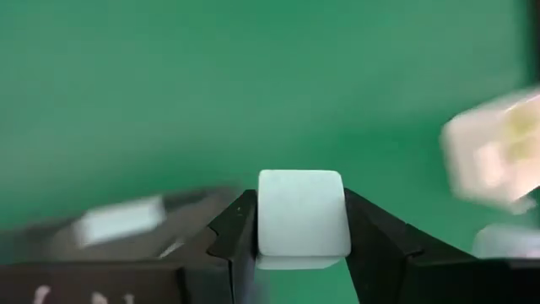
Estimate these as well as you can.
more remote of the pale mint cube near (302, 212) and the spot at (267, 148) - The spot at (267, 148).
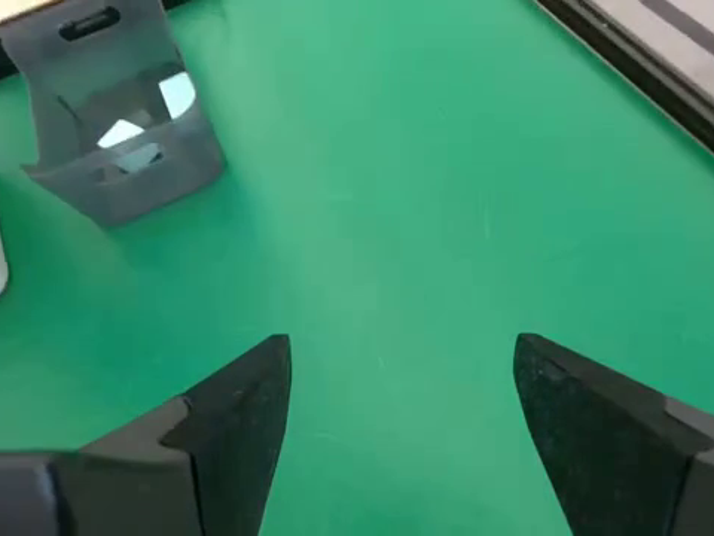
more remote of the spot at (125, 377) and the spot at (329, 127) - The spot at (329, 127).
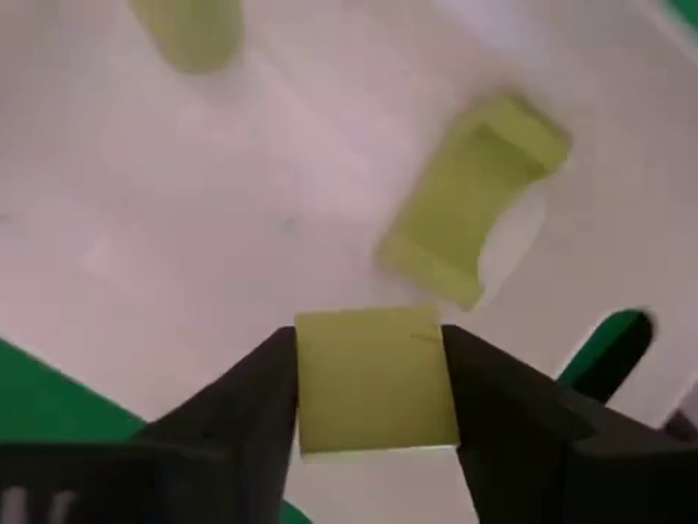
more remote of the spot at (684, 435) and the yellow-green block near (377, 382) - The spot at (684, 435).
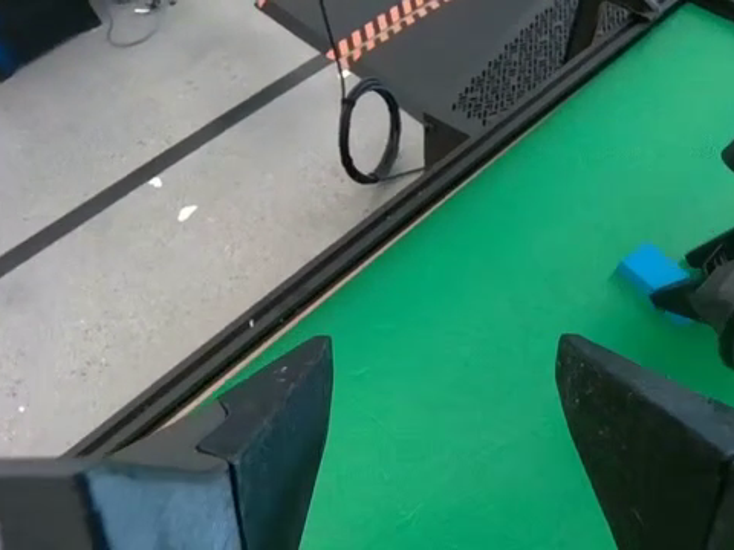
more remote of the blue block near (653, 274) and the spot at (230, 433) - The blue block near (653, 274).
